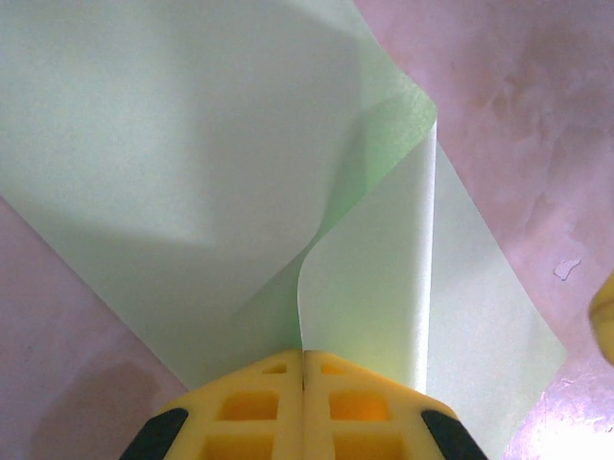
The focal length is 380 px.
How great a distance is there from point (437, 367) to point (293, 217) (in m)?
0.066

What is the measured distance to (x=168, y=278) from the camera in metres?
0.084

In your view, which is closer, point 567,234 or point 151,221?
point 151,221

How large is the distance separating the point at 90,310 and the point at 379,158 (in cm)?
8.2

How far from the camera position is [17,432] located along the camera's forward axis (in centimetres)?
7.2

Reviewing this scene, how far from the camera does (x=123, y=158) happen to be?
8.1cm

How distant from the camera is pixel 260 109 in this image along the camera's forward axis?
94 millimetres

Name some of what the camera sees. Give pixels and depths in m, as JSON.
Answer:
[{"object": "sheet", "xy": [192, 143], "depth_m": 0.087}]

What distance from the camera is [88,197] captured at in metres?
0.078

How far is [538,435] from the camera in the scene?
133mm

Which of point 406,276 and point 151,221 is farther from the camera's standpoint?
point 406,276

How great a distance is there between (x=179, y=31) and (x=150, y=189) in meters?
0.038

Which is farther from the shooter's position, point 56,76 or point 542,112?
point 542,112

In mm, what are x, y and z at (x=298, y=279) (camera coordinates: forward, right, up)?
(96, 0, -12)

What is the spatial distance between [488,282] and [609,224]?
75 millimetres

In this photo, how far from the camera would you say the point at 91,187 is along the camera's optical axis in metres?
0.078

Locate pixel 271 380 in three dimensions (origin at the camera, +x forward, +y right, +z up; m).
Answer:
(0.074, -0.006, -0.029)

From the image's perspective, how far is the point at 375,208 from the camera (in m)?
0.105
